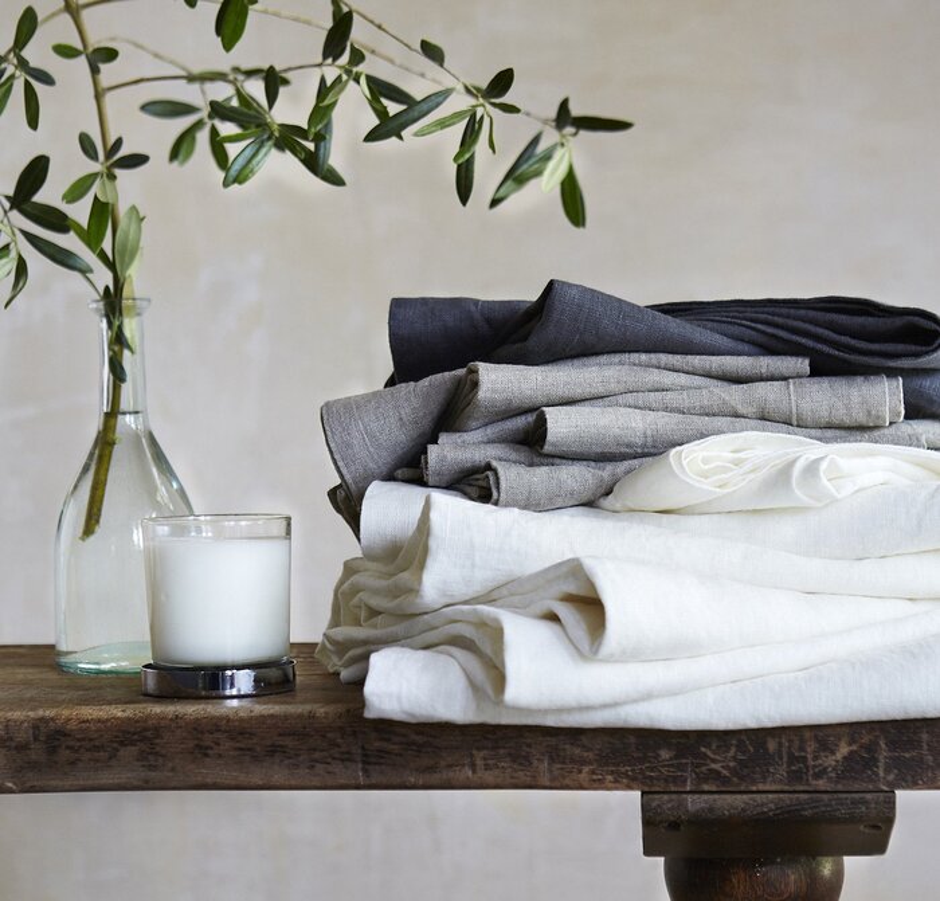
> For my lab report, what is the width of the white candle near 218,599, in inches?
~3.0 in
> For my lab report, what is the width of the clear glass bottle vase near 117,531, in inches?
~3.2 in
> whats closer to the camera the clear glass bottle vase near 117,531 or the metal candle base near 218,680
The metal candle base
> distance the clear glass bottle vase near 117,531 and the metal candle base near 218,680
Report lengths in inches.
~8.3 in
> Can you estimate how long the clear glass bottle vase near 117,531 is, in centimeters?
~23.7 cm
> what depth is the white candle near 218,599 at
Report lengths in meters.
~1.004 m
